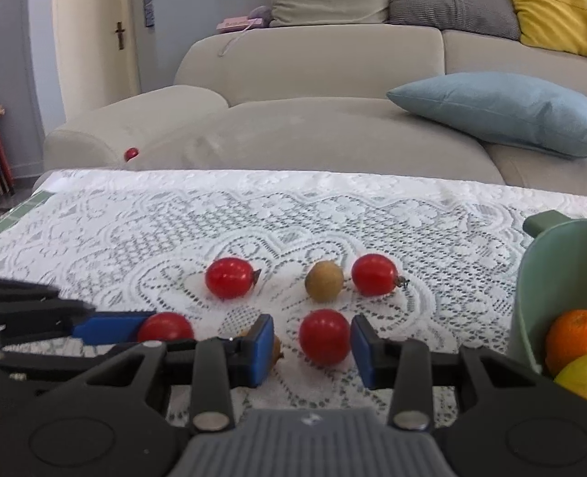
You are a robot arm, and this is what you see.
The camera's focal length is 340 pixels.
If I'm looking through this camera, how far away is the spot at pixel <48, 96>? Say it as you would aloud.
One thousand six hundred fifty-six millimetres
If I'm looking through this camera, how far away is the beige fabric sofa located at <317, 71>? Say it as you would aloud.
One thousand forty-five millimetres
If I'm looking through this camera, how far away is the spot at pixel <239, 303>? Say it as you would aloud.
Two hundred thirty-three millimetres
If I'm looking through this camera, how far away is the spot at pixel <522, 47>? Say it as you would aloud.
Eight hundred forty-one millimetres
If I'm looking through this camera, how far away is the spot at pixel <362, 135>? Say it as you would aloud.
Five hundred seventy-one millimetres
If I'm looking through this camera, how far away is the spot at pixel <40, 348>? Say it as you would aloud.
One hundred ninety-six millimetres
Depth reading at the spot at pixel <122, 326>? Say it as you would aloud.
One hundred sixty-four millimetres
